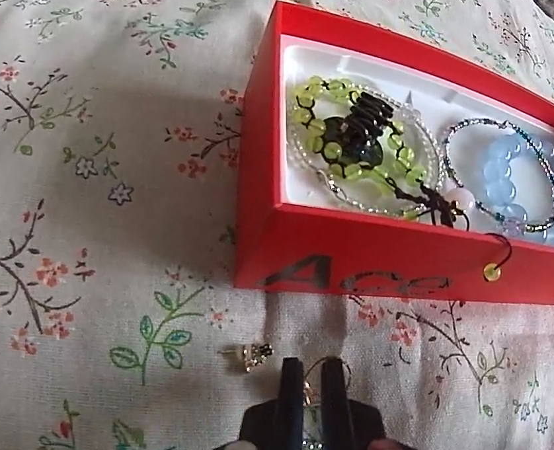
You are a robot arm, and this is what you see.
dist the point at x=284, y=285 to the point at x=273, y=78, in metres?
Between the point at x=284, y=285 and the point at x=273, y=78, the distance is 0.07 metres.
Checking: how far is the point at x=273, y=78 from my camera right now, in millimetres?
The point at x=273, y=78 lies at roughly 115 millimetres from the camera.
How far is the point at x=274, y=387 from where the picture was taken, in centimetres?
From the viewpoint of this photo, the point at x=274, y=387 is 13 centimetres away.
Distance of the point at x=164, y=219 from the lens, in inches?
The camera sees the point at x=164, y=219 at a depth of 6 inches.
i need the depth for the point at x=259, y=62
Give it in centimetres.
Looking through the camera, the point at x=259, y=62 is about 15 centimetres away.
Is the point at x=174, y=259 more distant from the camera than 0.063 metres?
yep
